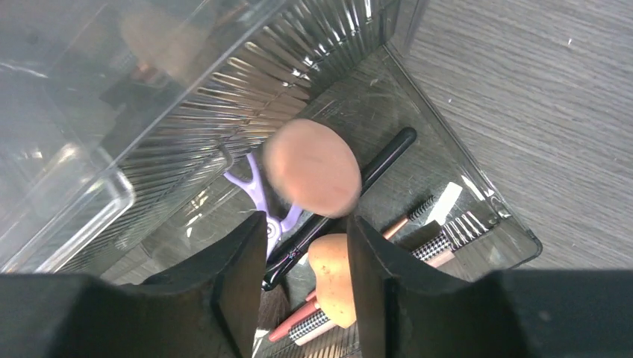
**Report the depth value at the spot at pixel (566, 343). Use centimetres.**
3.0 cm.

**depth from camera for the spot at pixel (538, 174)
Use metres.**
0.200 m.

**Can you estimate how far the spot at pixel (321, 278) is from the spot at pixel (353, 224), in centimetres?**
7.7 cm.

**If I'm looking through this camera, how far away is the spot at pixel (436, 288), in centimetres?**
6.5 cm.

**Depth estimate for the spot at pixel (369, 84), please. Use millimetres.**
210 mm.

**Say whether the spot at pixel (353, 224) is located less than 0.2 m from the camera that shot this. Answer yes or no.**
Yes.

